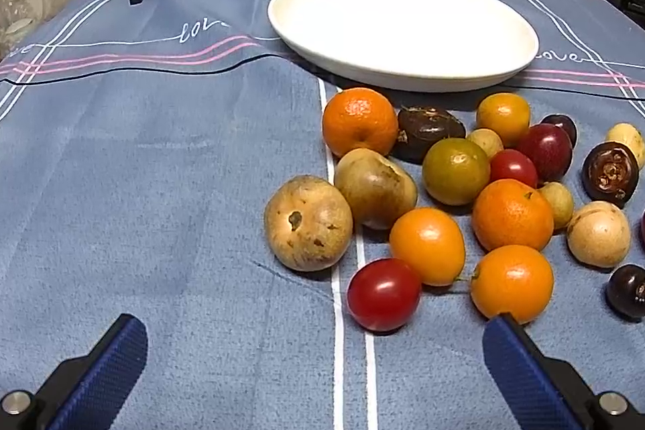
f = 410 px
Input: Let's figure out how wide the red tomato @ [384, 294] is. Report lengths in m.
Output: 0.031
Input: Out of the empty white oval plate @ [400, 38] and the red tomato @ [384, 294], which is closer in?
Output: red tomato
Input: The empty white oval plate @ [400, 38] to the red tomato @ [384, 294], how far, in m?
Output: 0.283
